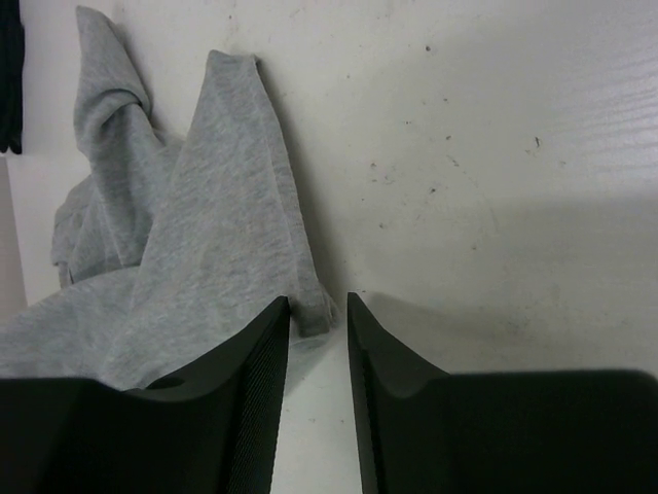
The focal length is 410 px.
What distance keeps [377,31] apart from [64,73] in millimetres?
369

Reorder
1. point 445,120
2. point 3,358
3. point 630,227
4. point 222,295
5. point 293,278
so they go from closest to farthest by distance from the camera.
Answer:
1. point 630,227
2. point 445,120
3. point 293,278
4. point 222,295
5. point 3,358

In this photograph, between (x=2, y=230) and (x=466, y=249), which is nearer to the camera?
(x=466, y=249)

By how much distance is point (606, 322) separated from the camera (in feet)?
0.357

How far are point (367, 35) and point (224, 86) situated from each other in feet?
0.239

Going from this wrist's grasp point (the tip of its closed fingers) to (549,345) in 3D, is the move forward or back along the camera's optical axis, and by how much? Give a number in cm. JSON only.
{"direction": "back", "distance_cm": 3.0}

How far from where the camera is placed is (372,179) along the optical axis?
15.5cm

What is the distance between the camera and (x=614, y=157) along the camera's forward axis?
10.3 cm

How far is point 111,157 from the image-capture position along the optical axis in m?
0.255

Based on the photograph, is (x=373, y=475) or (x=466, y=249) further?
(x=466, y=249)

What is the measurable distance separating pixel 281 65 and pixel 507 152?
0.111m

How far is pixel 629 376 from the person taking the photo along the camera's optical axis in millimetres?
33

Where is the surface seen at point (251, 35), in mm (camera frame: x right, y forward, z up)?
(-38, 194, 104)

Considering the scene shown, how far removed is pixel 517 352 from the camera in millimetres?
126

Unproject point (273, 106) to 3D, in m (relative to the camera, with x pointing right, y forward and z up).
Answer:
(-0.026, 0.188, 0.067)

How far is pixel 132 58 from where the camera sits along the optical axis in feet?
0.924

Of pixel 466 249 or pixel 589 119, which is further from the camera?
pixel 466 249

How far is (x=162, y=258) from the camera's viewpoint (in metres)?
0.218

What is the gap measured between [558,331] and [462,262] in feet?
0.114

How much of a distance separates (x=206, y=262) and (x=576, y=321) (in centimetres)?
14.6

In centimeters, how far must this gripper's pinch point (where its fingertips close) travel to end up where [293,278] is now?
1.4

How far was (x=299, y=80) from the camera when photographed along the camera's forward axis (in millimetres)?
175

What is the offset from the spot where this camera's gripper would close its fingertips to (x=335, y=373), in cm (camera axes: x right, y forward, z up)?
(0.7, 3.1, -3.5)

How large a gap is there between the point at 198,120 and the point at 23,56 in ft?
1.435

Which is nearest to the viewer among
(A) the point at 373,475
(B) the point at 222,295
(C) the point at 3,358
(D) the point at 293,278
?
(A) the point at 373,475

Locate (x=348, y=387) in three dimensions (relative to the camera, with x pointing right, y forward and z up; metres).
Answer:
(0.008, 0.176, -0.060)

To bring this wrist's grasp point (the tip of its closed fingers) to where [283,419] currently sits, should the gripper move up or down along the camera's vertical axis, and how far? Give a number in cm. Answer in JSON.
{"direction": "down", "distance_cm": 6.8}
